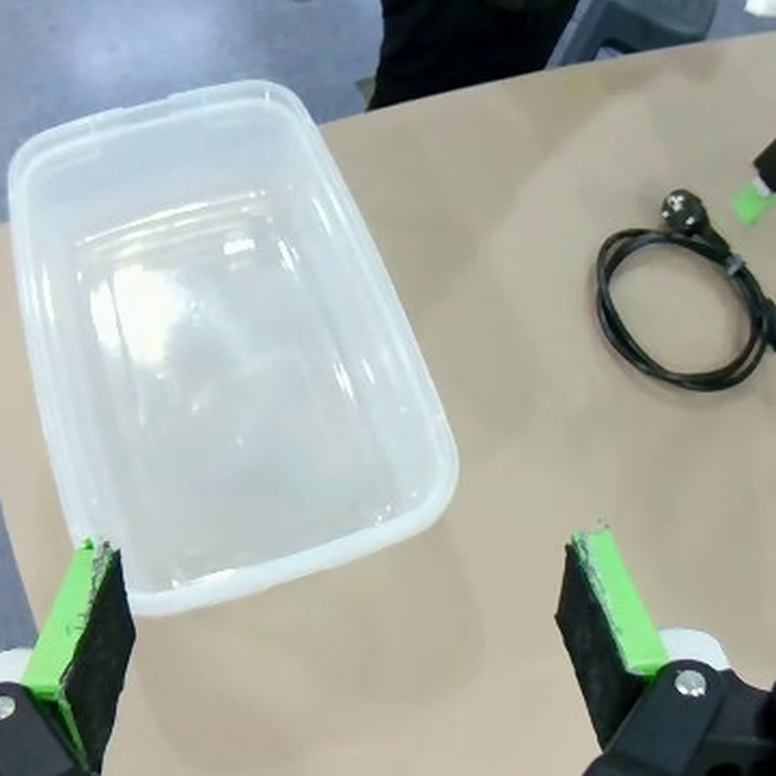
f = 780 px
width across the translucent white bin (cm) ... 21.3
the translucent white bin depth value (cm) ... 52.7
